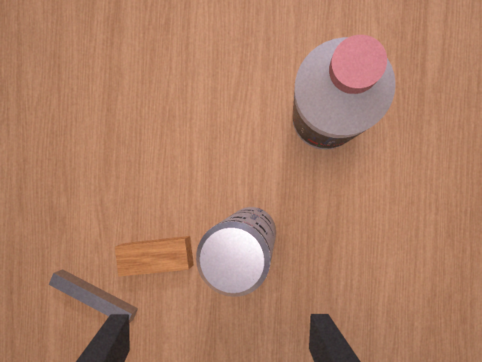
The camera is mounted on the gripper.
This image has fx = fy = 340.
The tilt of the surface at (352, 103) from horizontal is 57°.
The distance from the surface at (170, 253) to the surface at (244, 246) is 15.2 centimeters.
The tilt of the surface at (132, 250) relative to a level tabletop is 0°.
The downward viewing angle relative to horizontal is 82°.
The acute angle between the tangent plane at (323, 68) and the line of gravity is 33°.
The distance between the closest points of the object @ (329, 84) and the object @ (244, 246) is 8.4 centimeters.
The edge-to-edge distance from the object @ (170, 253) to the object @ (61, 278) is 3.2 centimeters.
